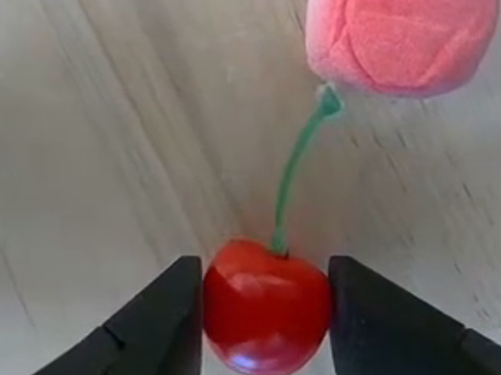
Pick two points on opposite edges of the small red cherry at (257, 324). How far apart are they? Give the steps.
Physical size ≈ 2.3 cm
Edge pixels: (240, 372), (284, 256)
Size in pixels = √((284 − 240)² + (372 − 256)²) = 124 px
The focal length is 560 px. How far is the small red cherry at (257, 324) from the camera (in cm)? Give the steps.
Depth = focal length × physical size / size in pixels = 560 × 2.3 / 124 = 10.4 cm
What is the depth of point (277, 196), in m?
0.111
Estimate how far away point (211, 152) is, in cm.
11.0
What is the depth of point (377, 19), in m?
0.081
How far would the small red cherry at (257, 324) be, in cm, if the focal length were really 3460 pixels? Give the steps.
Depth = focal length × physical size / size in pixels = 3460 × 2.3 / 124 = 64.2 cm
